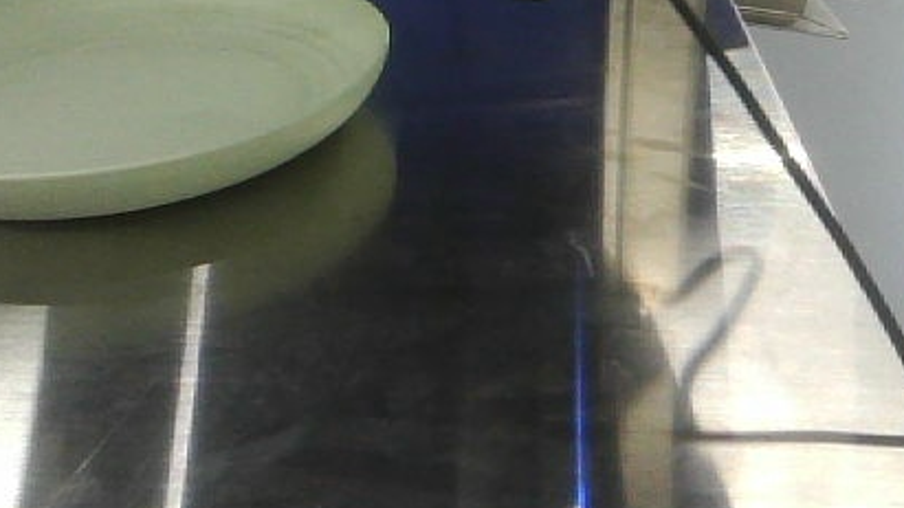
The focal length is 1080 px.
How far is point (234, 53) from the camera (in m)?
0.506
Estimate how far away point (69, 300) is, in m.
0.363
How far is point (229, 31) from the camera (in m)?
0.528
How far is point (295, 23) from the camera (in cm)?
52.1
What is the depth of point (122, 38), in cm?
52.4
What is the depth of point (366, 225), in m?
0.419
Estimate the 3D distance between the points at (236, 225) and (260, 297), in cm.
2.7
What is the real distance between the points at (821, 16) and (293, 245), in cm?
58.0
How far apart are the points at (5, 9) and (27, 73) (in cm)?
4.3
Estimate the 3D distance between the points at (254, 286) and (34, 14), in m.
0.223
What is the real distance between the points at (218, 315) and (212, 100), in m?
0.112
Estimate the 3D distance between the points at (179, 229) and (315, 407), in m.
0.119
